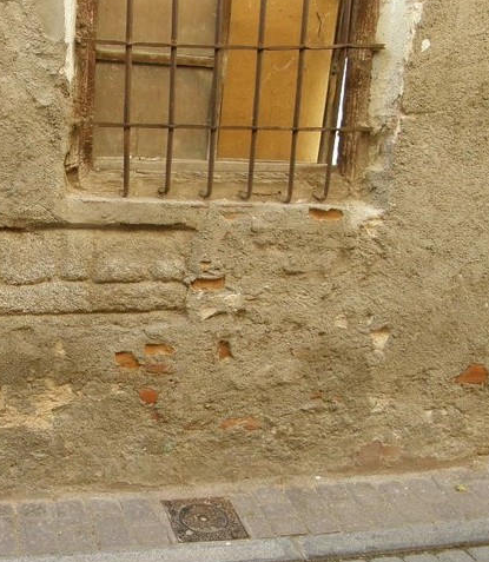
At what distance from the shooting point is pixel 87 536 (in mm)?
3391

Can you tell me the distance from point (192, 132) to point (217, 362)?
950 millimetres

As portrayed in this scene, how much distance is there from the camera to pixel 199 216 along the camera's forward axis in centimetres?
361

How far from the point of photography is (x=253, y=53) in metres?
3.80

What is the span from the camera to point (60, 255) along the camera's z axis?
11.5 feet

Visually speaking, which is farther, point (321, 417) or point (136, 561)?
point (321, 417)

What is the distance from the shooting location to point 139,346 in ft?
11.9

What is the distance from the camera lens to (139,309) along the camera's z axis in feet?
11.9

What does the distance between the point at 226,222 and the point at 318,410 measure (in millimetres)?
912

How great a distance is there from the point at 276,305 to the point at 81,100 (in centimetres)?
111

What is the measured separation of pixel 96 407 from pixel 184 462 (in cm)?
45

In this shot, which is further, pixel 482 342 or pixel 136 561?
pixel 482 342

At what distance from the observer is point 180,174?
3.76 m

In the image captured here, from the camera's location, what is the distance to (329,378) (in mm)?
3894

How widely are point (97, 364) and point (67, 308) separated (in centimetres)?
25

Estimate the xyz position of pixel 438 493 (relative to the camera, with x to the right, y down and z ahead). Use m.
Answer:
(0.83, 0.90, 3.91)

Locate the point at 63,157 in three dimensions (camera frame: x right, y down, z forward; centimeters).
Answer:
(-66, -45, 343)

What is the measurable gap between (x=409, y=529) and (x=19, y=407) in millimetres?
1582

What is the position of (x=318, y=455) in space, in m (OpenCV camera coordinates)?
(0.32, 0.75, 3.96)

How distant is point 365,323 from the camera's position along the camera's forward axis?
152 inches
